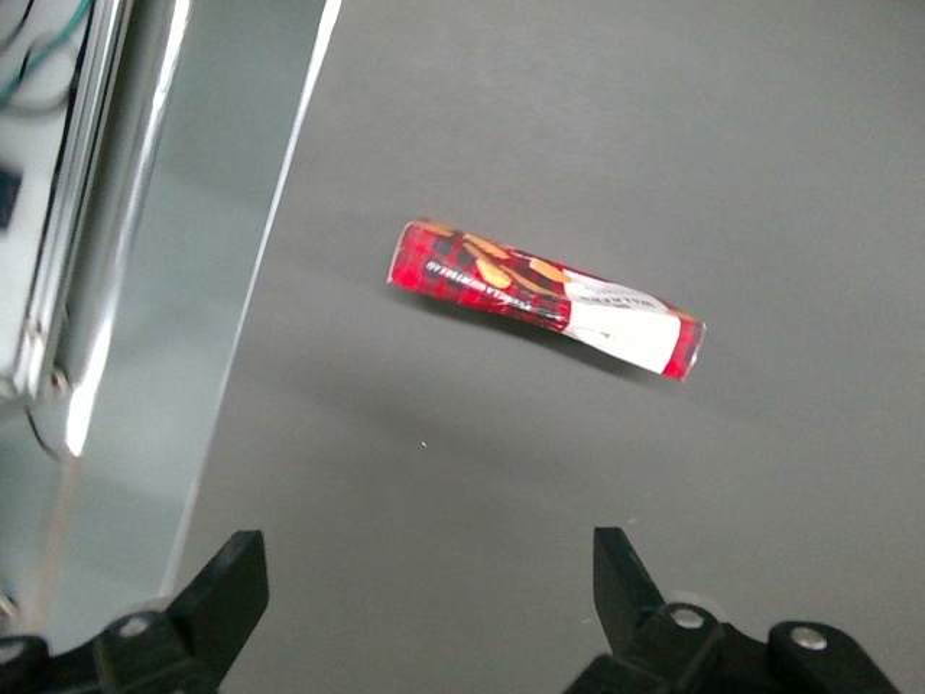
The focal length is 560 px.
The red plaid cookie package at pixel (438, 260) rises 0.12 meters from the table.
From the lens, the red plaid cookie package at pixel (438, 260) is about 0.36 meters away.
